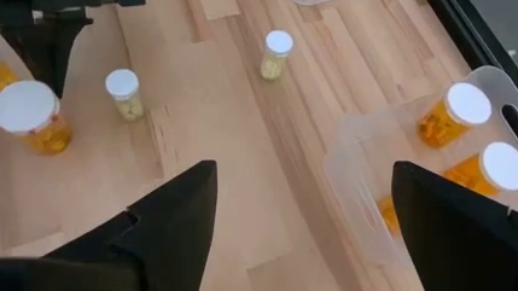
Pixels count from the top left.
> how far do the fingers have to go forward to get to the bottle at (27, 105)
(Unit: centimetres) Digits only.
19.4
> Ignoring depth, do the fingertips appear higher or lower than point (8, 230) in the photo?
higher
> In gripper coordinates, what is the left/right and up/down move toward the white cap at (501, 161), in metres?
right: 0.197 / down: 0.112
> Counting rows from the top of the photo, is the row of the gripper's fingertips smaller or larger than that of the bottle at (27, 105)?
larger
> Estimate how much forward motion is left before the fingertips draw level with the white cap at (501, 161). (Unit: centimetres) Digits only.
22.1
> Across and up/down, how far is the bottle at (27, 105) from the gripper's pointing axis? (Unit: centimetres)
left: 20.6 / down: 4.9
